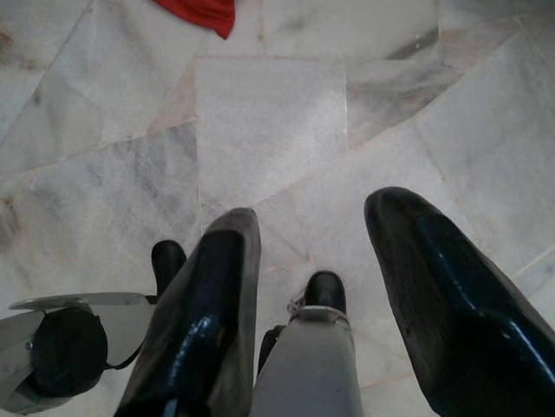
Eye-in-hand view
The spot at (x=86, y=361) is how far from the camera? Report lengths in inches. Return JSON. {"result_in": 13.2}
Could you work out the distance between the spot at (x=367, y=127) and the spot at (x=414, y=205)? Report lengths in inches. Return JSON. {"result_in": 23.6}
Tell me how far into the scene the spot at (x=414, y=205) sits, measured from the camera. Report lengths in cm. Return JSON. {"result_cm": 8.1}
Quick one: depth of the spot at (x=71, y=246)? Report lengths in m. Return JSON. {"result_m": 0.735}
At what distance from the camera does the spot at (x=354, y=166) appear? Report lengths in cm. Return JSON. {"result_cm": 64.7}
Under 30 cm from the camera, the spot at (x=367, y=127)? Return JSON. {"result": false}
